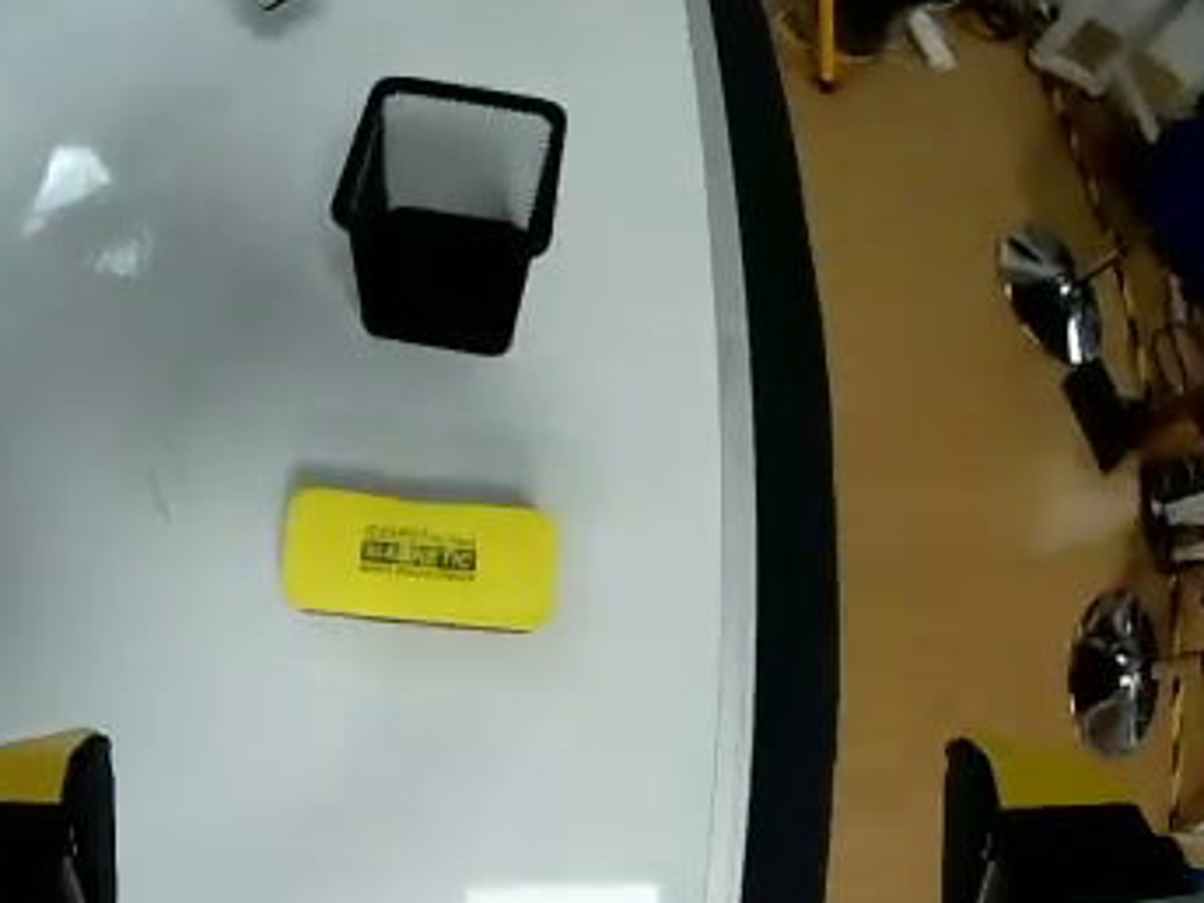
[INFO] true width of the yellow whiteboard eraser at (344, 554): 47 millimetres
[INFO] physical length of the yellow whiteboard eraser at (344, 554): 108 millimetres
